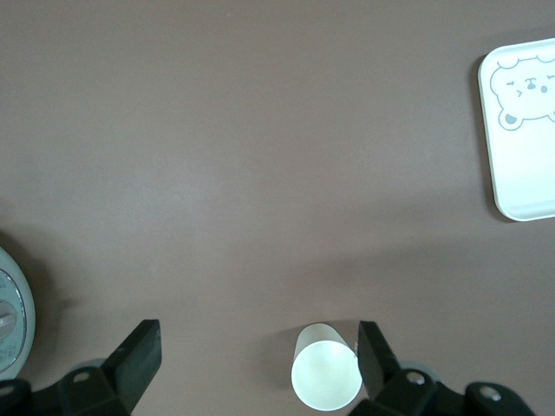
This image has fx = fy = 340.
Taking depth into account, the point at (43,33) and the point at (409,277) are 22.5 inches apart.
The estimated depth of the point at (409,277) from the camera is 17.2 inches.
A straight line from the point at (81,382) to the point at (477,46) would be 20.7 inches long.
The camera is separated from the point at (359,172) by 17.1 inches.
